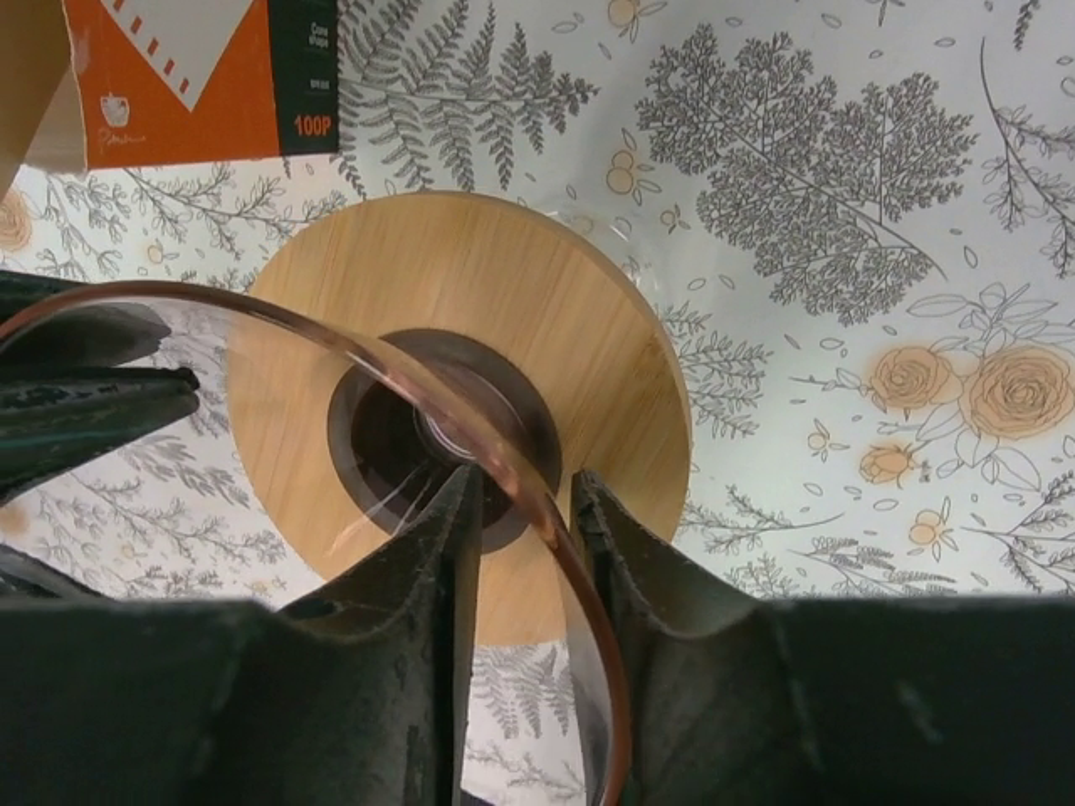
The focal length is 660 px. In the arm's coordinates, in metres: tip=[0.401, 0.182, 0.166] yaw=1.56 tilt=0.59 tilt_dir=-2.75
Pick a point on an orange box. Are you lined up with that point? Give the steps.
Orange box: at (136, 83)
Going straight down, the gripper lands at: (531, 471)
Offset right in the picture ≈ -0.124 m
Offset up in the picture ≈ 0.091 m
Picture right, in the arm's axes = (cos(yaw), sin(yaw)) = (cos(1.56), sin(1.56)) = (0.011, 1.000)
Picture up, in the arm's axes = (-sin(yaw), cos(yaw)) = (-1.000, 0.011)
Move = offset right · picture right + offset up · picture up = -0.124 · (0.011, 1.000) + 0.091 · (-1.000, 0.011) = (-0.092, -0.123) m
Target = tip + move = (0.401, 0.182) + (-0.092, -0.123) = (0.309, 0.059) m
Length of the move = √((-0.092)² + (-0.123)²) = 0.154 m
Lined up (within 0.02 m)? 0.154 ≥ 0.02, so no
